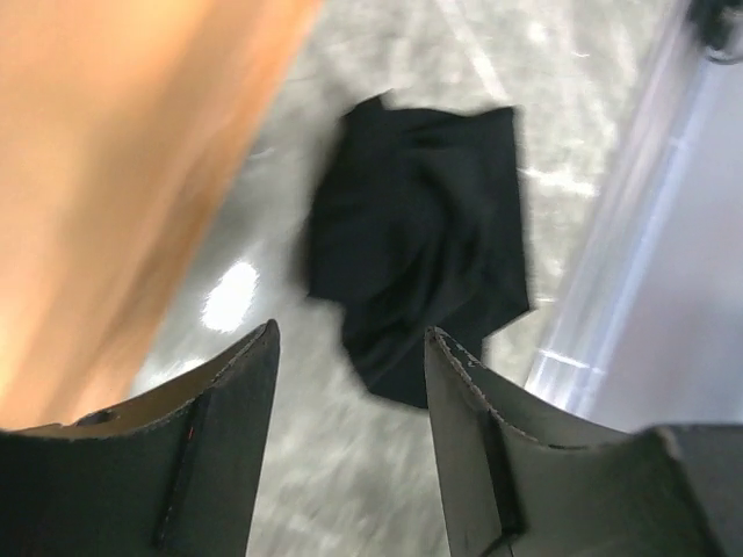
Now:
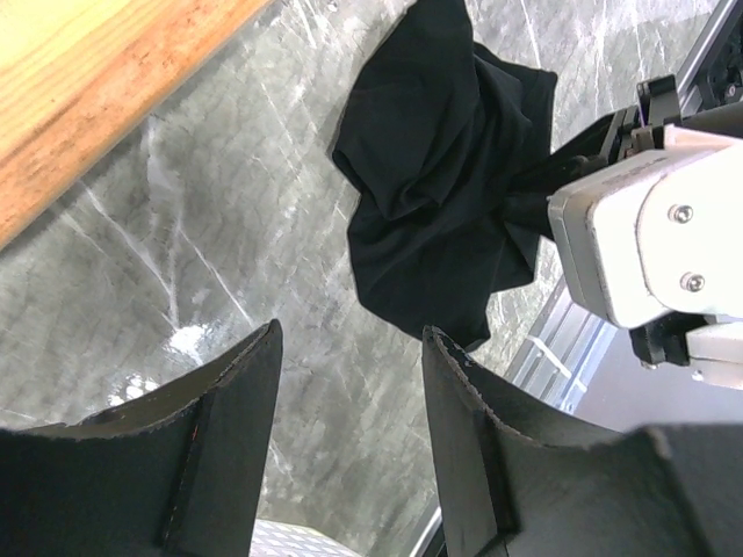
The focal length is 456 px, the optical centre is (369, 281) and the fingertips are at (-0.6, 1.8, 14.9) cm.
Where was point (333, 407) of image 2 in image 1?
[364, 482]
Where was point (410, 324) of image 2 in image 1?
[417, 400]
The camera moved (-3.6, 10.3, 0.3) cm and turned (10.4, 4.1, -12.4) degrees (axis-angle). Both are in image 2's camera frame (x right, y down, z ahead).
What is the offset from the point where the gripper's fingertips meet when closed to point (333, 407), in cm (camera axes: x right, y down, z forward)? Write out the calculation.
Match in image 1: (364, 482)
Lens distortion: small
Without the rotation = (364, 482) rotated by (-10.4, -4.1, 12.4) degrees = (272, 582)
Shift in y = 582 - 407 = 175 px
Pixels from centre = 582 - 281 = 301 px
Depth = (focal length * move down - pixels from centre * move ahead) / shift = (456 * 10.3 - 301 * 0.3) / 175 = (4696.8 - 90.3) / 175 = 4606.5 / 175 = 26.3 cm
Right of the camera = (x - centre x) * depth / focal length = (333 - 369) * 26.3 / 456 = -2.1 cm
Down from the camera = (y - centre y) * depth / focal length = (407 - 281) * 26.3 / 456 = 7.3 cm
Offset = (right, down, depth) - fingertips = (-2.1, 7.3, 26.3) - (-0.6, 1.8, 14.9) = (-1.5, 5.5, 11.4) cm
Between the fingers? no
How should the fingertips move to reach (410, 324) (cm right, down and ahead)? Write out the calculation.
Match in image 1: (417, 400)
Lens distortion: small
Without the rotation = (417, 400) rotated by (-10.4, -4.1, 12.4) degrees = (349, 497)
Shift in y = 497 - 324 = 173 px
Pixels from centre = 497 - 281 = 216 px
Depth = (focal length * move down - pixels from centre * move ahead) / shift = (456 * 10.3 - 216 * 0.3) / 173 = (4696.8 - 64.8) / 173 = 4632 / 173 = 26.8 cm
Right of the camera = (x - centre x) * depth / focal length = (410 - 369) * 26.8 / 456 = 2.4 cm
Down from the camera = (y - centre y) * depth / focal length = (324 - 281) * 26.8 / 456 = 2.5 cm
Offset = (right, down, depth) - fingertips = (2.4, 2.5, 26.8) - (-0.6, 1.8, 14.9) = (3.0, 0.7, 11.9) cm
Between the fingers? no
